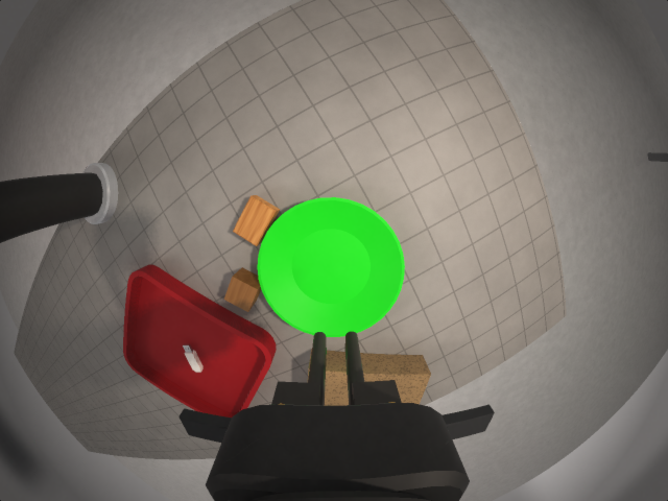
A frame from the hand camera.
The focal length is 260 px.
camera range to point (418, 242) ... 279 millimeters.
camera range to the plate at pixel (331, 266) ... 283 millimeters.
camera range to the tray at pixel (213, 344) ... 316 millimeters.
camera range to the USB stick at pixel (193, 358) ... 313 millimeters.
camera range to the cube at pixel (243, 289) ... 263 millimeters.
camera range to the block at pixel (256, 219) ... 255 millimeters.
